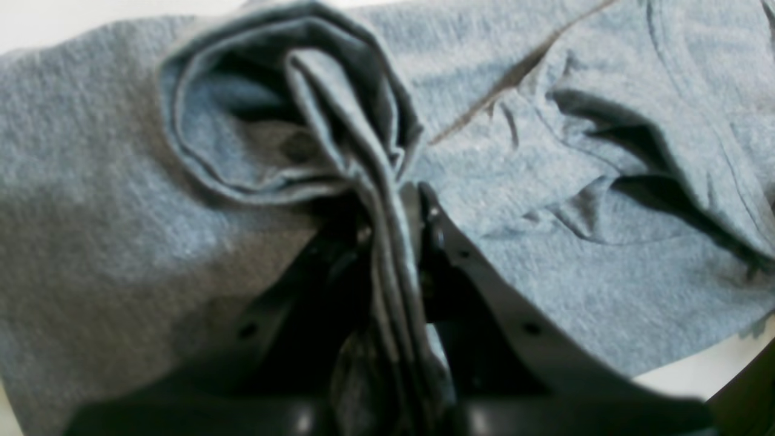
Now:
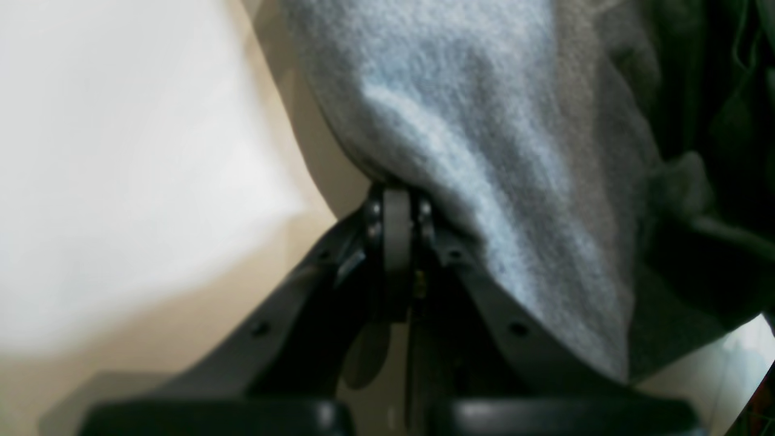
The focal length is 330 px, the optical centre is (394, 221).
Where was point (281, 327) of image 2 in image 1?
on the gripper
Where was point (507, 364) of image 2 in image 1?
on the gripper
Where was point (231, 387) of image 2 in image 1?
on the gripper
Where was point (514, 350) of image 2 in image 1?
on the gripper
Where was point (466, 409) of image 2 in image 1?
on the gripper
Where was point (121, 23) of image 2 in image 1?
out of view
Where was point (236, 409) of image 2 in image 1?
on the gripper
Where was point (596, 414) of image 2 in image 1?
on the gripper
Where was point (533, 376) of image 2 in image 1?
on the gripper
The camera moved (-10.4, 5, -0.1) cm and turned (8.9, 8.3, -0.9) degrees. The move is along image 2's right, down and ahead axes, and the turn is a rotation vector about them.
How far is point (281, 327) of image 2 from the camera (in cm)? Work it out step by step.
Match in image 1: it moves with the camera, so can't triangulate
Depth ≈ 6.3 cm
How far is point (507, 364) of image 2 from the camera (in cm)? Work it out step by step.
Match in image 1: it moves with the camera, so can't triangulate
Depth ≈ 5.6 cm
